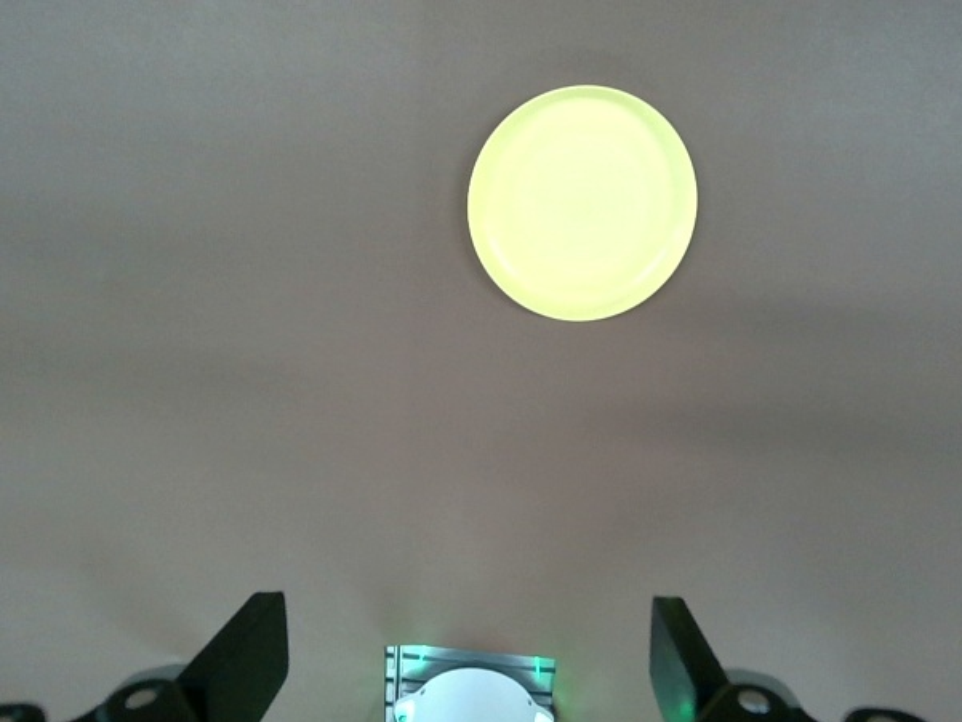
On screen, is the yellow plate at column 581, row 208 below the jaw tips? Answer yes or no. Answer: no
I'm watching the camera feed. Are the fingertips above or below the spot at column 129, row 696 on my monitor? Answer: above
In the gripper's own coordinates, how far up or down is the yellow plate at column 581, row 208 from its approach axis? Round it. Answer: 0.17 m up
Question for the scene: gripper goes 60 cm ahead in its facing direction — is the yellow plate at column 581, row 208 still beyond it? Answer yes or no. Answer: no
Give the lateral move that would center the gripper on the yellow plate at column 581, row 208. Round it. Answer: 0.07 m to the right
